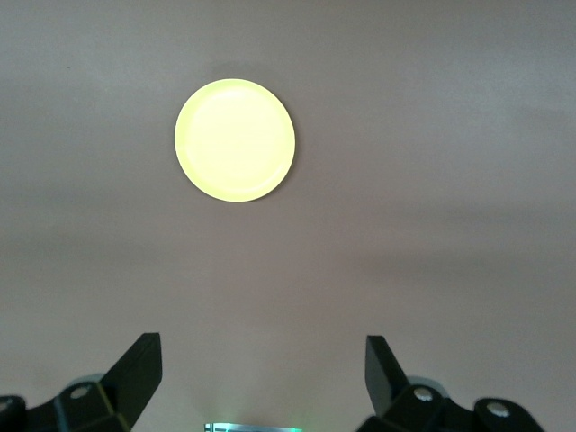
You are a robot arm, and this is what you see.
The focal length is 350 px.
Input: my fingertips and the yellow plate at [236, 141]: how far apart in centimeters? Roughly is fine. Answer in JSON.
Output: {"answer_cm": 43}
